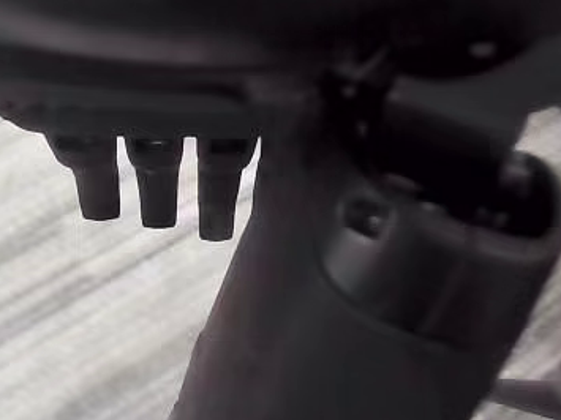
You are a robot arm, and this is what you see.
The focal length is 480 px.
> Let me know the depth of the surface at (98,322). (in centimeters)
It's 55 centimeters away.
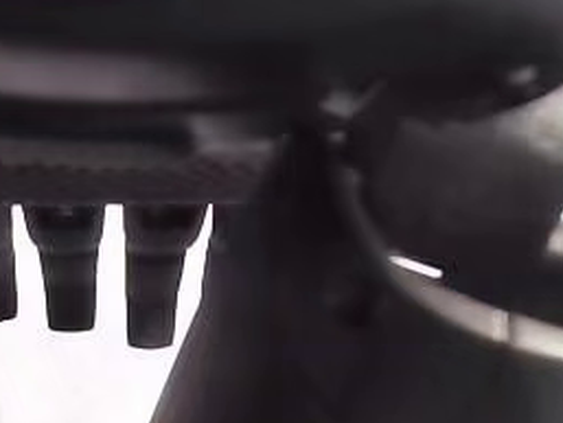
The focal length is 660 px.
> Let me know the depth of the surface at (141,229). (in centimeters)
It's 14 centimeters away.
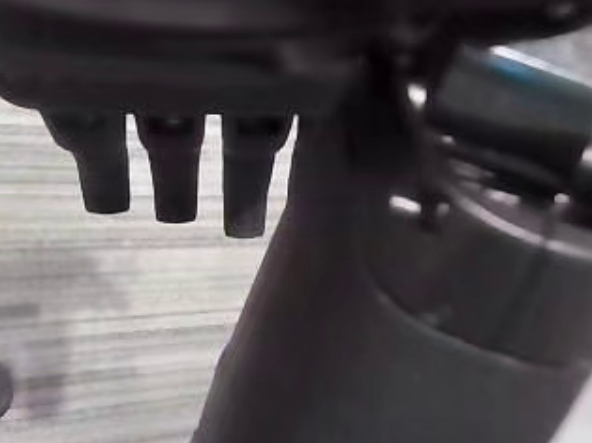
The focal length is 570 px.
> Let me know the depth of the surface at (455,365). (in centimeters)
It's 6 centimeters away.
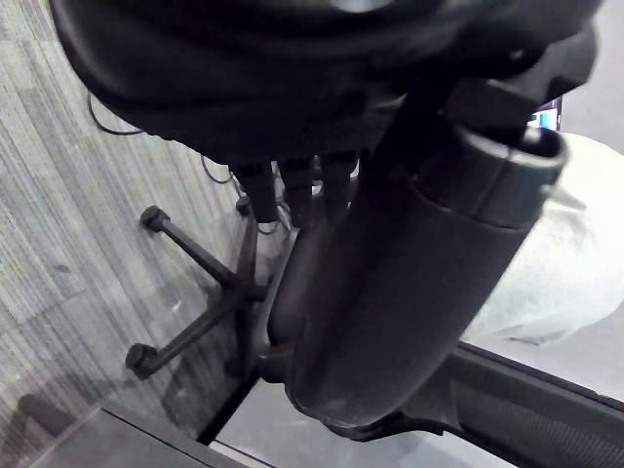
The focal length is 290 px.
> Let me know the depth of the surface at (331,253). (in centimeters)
It's 7 centimeters away.
